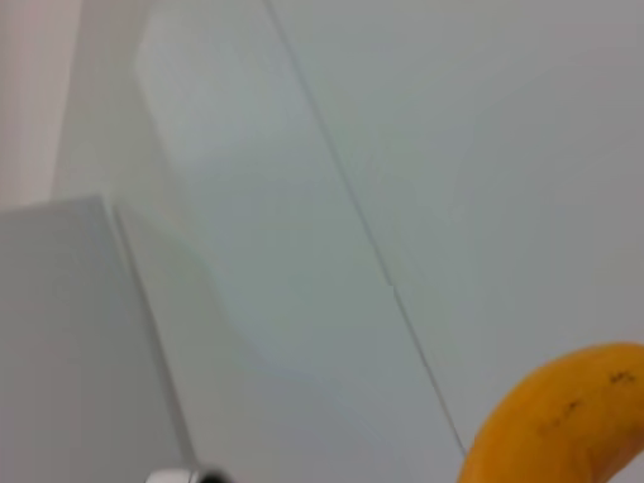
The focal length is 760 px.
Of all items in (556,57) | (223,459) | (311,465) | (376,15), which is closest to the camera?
(556,57)

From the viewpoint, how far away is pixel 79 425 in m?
1.242

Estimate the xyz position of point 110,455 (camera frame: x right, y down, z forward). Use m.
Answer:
(-0.342, 0.348, 1.237)

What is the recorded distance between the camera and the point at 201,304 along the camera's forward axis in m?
1.008

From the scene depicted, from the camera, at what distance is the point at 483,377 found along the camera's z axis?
558 mm

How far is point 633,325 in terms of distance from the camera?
44.2 cm

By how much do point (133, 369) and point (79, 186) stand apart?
1.178ft

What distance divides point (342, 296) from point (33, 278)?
0.790m

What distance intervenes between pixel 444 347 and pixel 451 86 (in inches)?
7.79

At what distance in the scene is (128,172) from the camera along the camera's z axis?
3.780ft

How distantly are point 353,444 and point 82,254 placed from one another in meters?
0.771

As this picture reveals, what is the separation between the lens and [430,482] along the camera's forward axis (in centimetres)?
63.9

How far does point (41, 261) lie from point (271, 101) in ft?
2.439

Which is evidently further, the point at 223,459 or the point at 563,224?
the point at 223,459

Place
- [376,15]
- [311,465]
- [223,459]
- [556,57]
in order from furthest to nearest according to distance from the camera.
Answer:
[223,459], [311,465], [376,15], [556,57]

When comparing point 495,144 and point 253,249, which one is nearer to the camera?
point 495,144

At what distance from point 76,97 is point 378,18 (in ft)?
2.773

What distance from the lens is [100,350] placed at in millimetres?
1291

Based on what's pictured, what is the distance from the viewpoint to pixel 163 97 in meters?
0.974

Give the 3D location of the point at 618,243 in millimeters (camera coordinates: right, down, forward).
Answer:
(169, 1, 440)

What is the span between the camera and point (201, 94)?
2.869ft

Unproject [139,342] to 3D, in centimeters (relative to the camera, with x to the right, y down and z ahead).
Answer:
(-31.2, 17.3, 131.0)

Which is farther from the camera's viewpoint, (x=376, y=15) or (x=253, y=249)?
(x=253, y=249)
